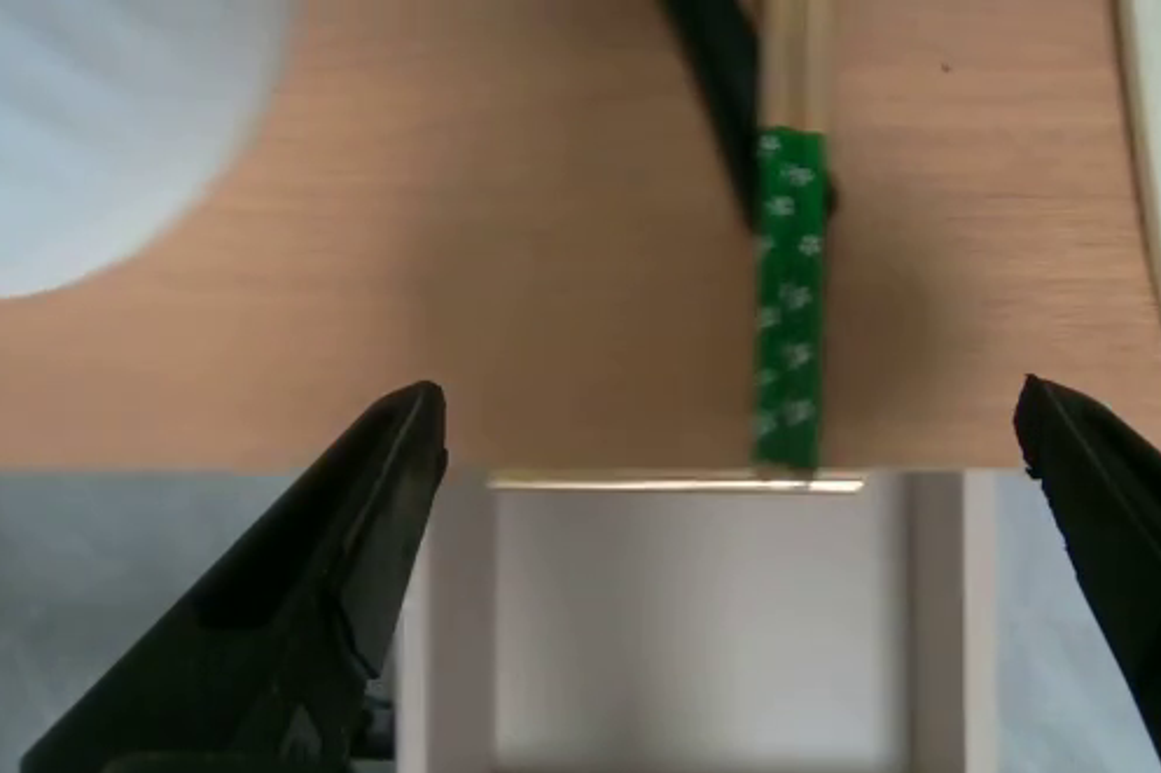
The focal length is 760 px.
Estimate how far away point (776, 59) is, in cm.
18.2
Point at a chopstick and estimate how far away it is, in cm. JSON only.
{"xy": [800, 225], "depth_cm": 17.5}
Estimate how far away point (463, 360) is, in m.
0.195
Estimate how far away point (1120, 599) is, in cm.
9.8
